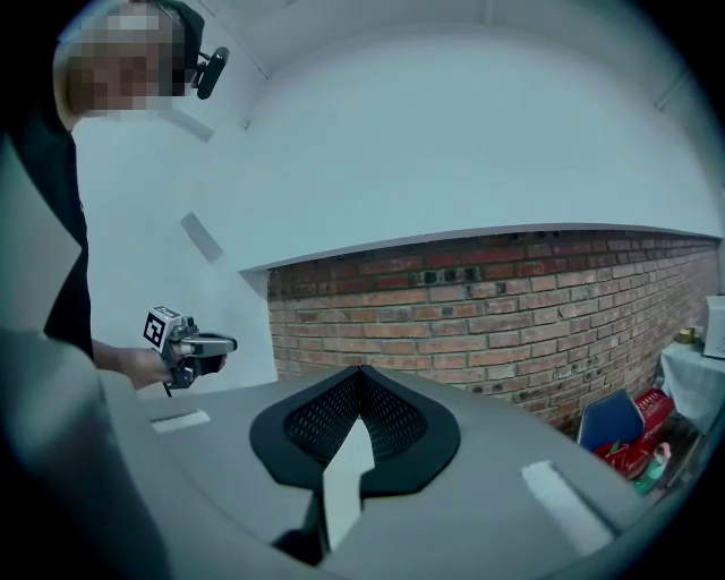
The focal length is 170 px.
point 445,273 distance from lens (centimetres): 53.8
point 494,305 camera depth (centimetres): 48.5
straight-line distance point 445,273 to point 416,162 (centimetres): 36.0
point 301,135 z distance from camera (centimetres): 55.2
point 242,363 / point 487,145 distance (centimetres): 120.1
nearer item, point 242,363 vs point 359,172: point 359,172
